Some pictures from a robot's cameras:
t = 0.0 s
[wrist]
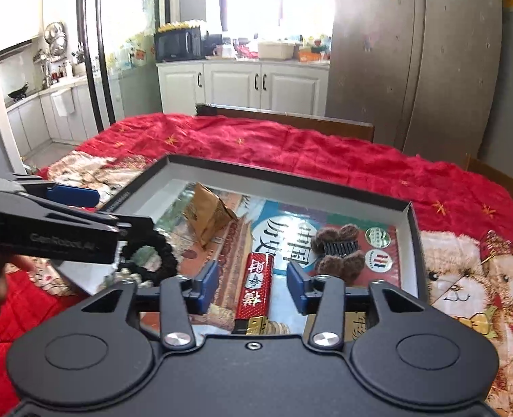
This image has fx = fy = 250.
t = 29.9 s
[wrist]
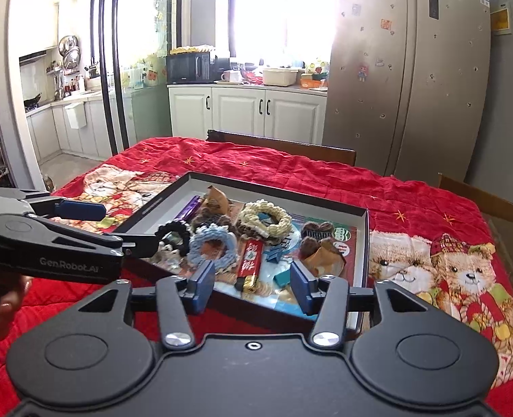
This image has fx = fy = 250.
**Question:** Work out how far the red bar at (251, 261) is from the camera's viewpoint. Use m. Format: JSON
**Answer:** {"estimate_m": 0.302}

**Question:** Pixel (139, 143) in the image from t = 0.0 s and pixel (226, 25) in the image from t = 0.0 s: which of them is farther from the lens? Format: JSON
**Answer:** {"estimate": "pixel (226, 25) in the image from t = 0.0 s"}

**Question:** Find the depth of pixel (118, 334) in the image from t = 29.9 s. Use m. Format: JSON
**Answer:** {"estimate_m": 0.052}

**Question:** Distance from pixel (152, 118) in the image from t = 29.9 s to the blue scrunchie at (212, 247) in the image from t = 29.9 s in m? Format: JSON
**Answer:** {"estimate_m": 2.141}

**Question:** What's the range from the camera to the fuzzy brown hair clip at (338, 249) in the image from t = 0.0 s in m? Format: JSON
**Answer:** {"estimate_m": 0.204}

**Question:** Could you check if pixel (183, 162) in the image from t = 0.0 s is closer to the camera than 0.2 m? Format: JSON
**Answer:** {"estimate": false}

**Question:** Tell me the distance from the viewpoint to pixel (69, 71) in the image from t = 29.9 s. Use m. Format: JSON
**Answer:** {"estimate_m": 2.486}

